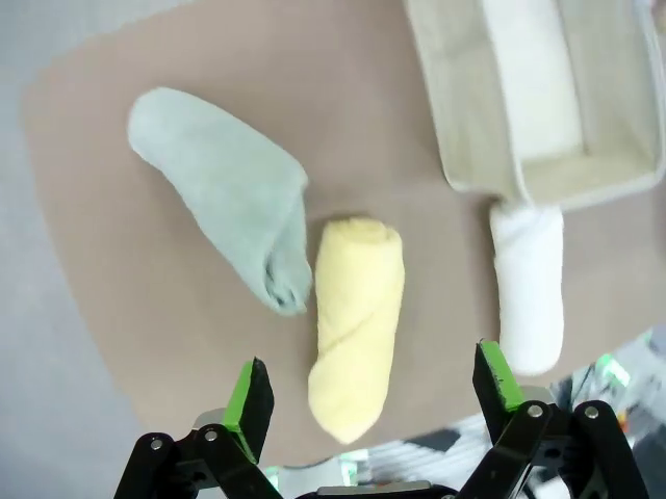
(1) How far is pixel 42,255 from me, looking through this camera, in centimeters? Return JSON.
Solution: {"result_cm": 116.0}
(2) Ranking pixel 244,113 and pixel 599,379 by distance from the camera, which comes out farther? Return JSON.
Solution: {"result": "pixel 599,379"}
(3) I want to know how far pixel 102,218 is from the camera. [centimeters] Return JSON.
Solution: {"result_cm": 35.9}
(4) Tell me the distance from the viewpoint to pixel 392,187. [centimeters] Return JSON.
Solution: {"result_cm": 39.0}
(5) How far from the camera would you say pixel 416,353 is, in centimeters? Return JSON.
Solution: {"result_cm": 46.2}
